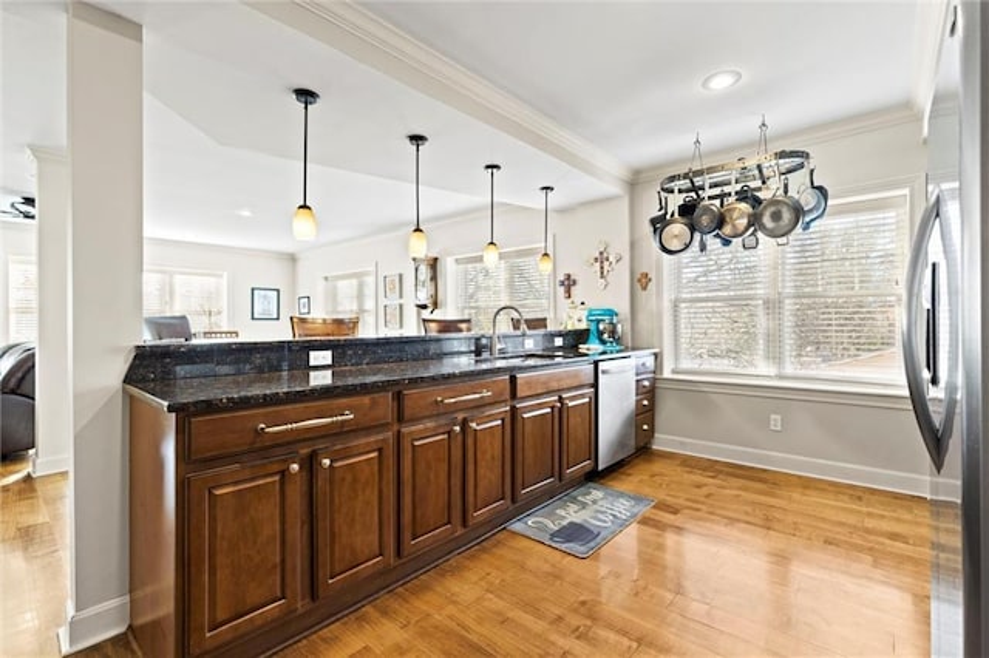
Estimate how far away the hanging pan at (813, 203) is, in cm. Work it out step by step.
Edges: (812, 167), (812, 226)
True size ≈ 36.0 cm
Size in the image = 226 − 167 = 59 px
Focal length ≈ 460 px
Distance = focal length × true size ÷ size in the image = 460 × 36.0 ÷ 59 = 280.7 cm
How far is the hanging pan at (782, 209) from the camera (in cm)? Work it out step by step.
Edges: (759, 232), (799, 201)
True size ≈ 30.4 cm
Size in the image = √((799 − 759)² + (232 − 201)²) = 51 px
Distance = focal length × true size ÷ size in the image = 460 × 30.4 ÷ 51 = 274.2 cm
